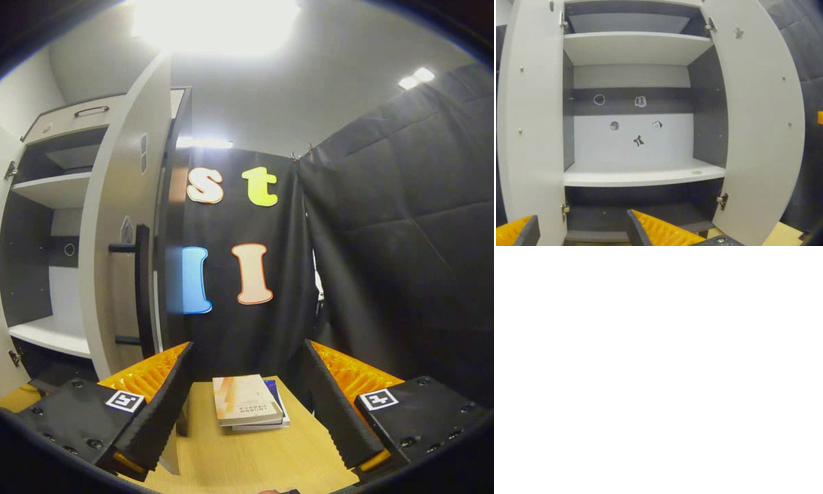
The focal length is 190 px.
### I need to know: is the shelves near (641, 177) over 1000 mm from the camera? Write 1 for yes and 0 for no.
0

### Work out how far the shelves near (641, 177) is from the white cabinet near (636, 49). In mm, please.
473 mm

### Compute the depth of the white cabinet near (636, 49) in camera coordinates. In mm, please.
598 mm

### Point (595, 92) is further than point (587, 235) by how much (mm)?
295 mm

